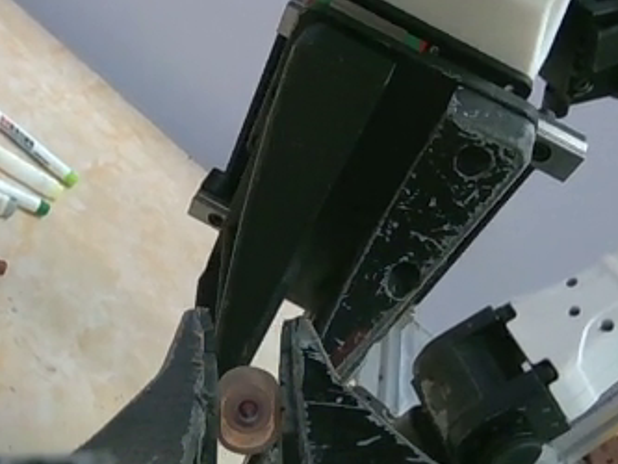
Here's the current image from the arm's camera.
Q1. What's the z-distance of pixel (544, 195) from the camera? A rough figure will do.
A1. 74 cm

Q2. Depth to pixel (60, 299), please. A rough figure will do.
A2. 42 cm

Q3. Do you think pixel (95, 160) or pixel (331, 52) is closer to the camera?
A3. Pixel (331, 52)

